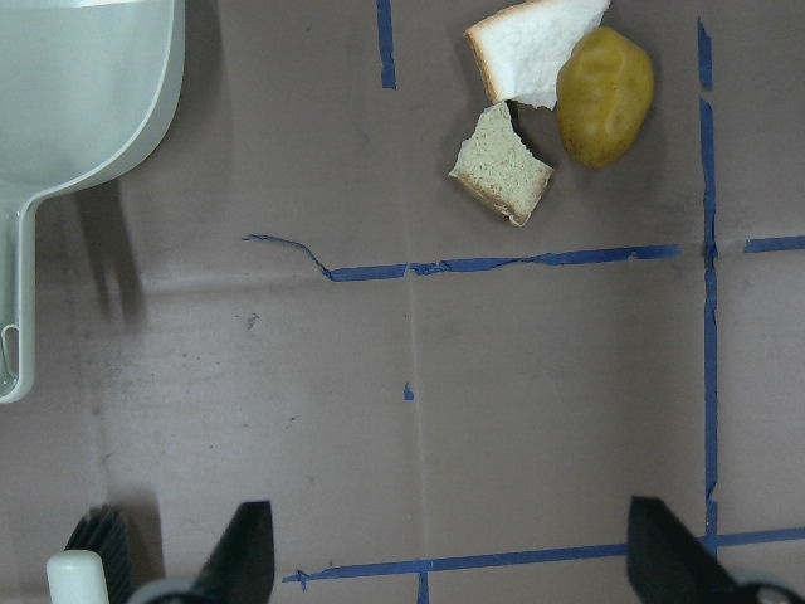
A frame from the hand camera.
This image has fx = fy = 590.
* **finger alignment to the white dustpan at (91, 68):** left 242 mm and up 198 mm
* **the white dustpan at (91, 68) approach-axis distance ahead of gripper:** 288 mm
